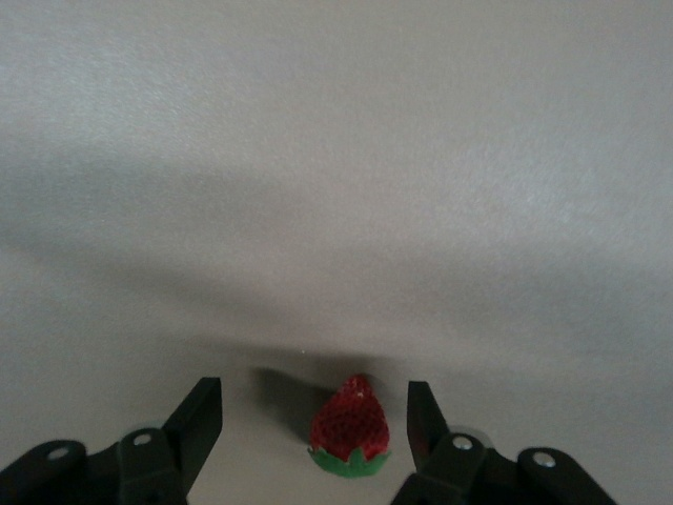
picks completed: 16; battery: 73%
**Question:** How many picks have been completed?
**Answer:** 16 picks

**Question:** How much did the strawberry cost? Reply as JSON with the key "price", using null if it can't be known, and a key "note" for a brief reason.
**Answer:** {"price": null, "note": "The photo doesn't show what it cost."}

**Question:** What depth would a depth sensor at the camera report for the strawberries at (352, 429)? Use centimeters. Number only.
**Answer:** 15.6

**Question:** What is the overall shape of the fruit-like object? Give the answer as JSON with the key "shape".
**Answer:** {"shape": "rounded cone"}

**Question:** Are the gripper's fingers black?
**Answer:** Yes, they're black.

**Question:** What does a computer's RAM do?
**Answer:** It temporarily holds the data and programs the computer is currently using.

**Question:** Checking: how far is pixel (195, 253) from my camera right now? Use centimeters. Number only.
**Answer:** 16.3

